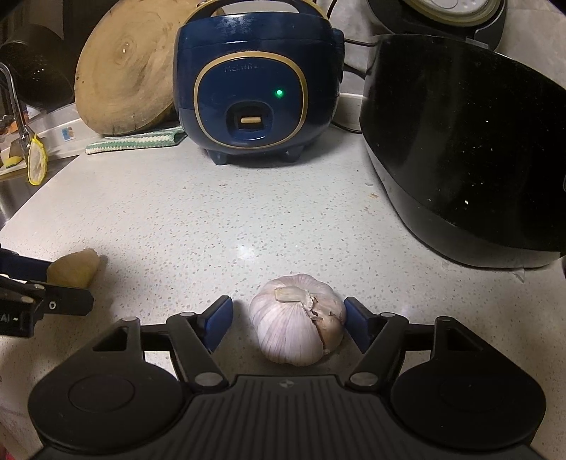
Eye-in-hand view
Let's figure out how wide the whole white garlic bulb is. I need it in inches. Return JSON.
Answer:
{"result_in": 1.8}
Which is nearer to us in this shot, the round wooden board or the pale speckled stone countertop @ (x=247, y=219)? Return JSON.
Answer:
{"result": "pale speckled stone countertop"}
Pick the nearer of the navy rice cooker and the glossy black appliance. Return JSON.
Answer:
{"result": "glossy black appliance"}
